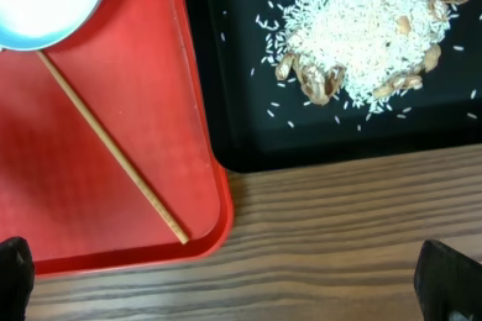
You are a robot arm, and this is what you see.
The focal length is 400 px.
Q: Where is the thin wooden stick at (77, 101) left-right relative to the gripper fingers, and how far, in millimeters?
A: left: 144 mm
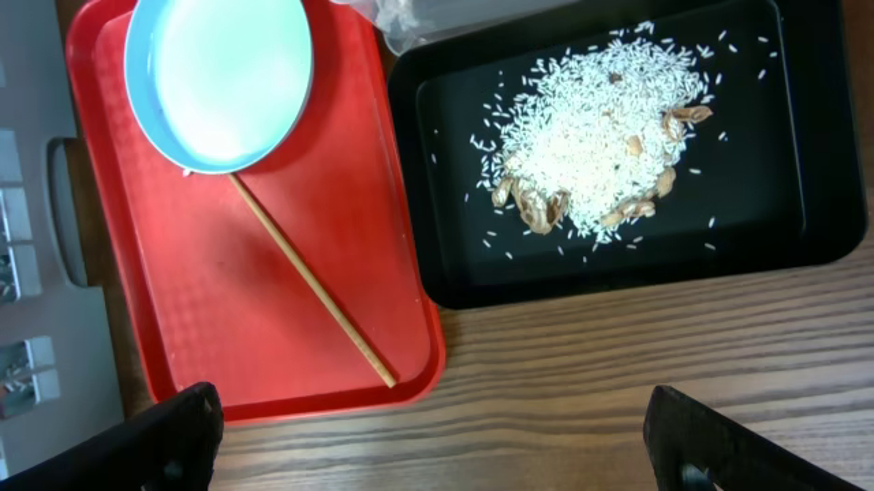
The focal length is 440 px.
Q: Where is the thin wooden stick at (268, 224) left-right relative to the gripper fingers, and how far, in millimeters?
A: left: 146 mm
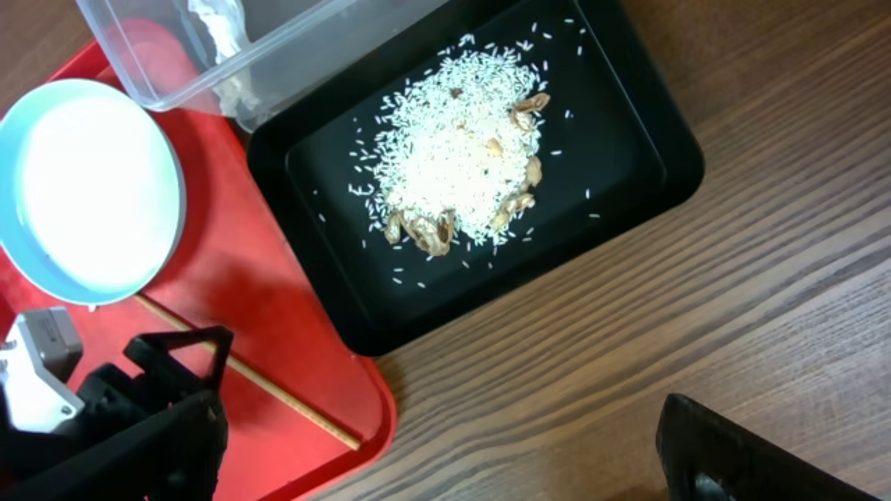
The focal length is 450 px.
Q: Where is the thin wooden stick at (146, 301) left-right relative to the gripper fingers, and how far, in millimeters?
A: left: 258 mm
